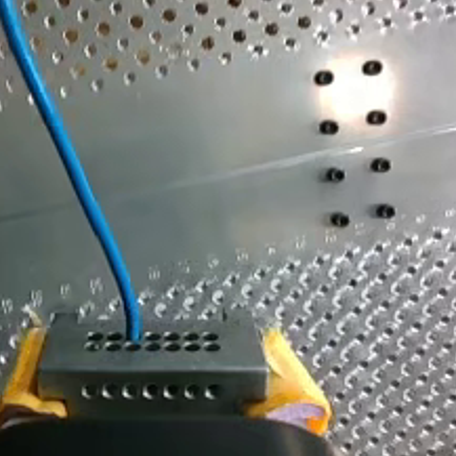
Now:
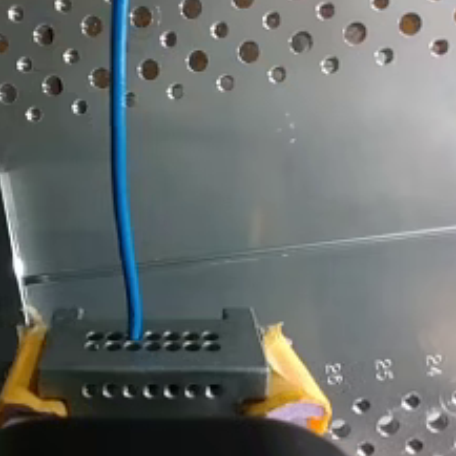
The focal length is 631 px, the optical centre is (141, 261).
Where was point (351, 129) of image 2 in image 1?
out of view
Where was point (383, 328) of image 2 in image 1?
out of view
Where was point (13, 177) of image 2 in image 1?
out of view
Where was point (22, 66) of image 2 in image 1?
out of view
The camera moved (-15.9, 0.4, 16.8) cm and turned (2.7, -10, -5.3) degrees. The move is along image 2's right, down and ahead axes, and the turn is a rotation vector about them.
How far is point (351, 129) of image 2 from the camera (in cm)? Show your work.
In image 1: out of view, so can't triangulate
Depth ≈ 24.9 cm
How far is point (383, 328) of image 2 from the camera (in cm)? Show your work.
In image 1: out of view, so can't triangulate
Depth ≈ 26.2 cm
